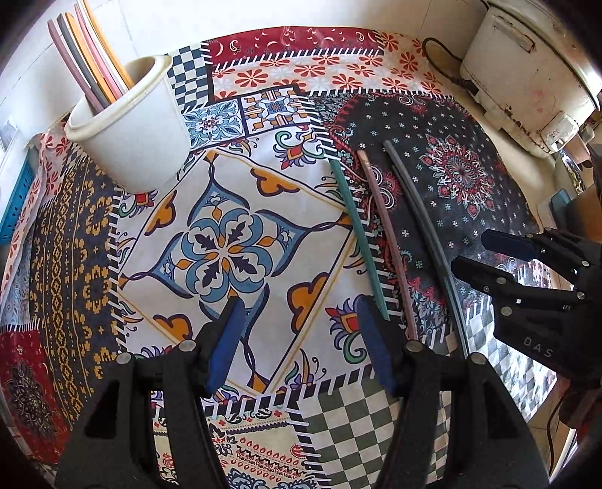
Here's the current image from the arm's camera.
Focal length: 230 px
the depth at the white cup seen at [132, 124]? Approximately 10.3 centimetres
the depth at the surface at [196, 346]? Approximately 7.3 centimetres
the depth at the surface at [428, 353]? Approximately 6.7 centimetres
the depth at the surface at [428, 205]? Approximately 17.7 centimetres
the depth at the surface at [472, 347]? Approximately 13.8 centimetres
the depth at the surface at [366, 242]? Approximately 15.9 centimetres
